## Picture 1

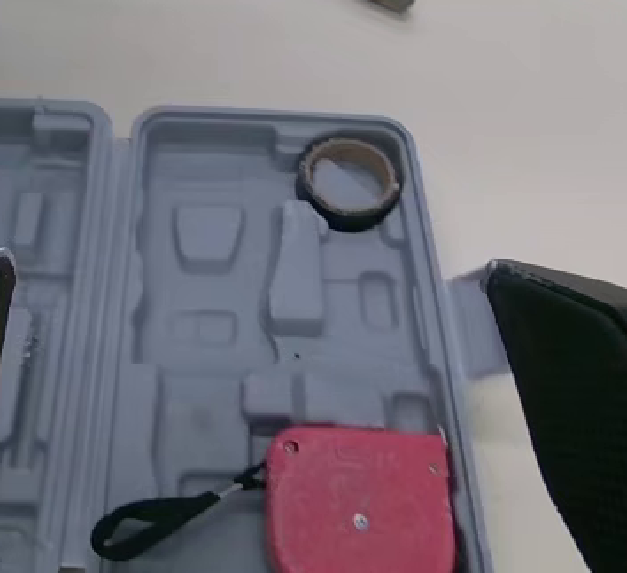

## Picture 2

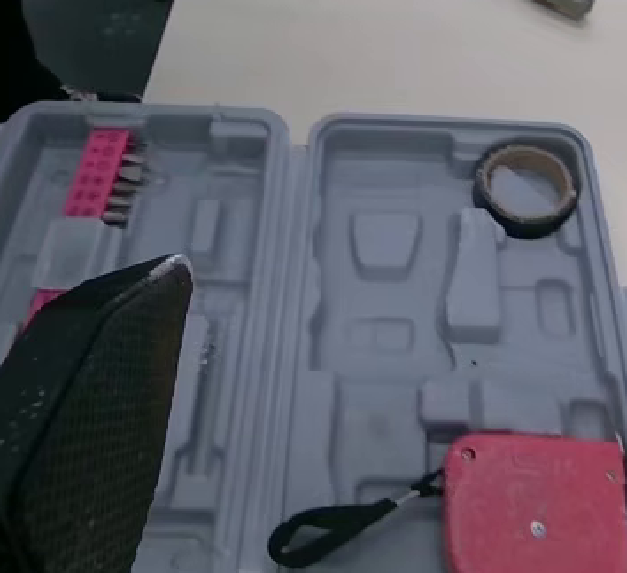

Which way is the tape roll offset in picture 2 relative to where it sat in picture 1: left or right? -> right
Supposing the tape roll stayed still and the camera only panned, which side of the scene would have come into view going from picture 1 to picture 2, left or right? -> left
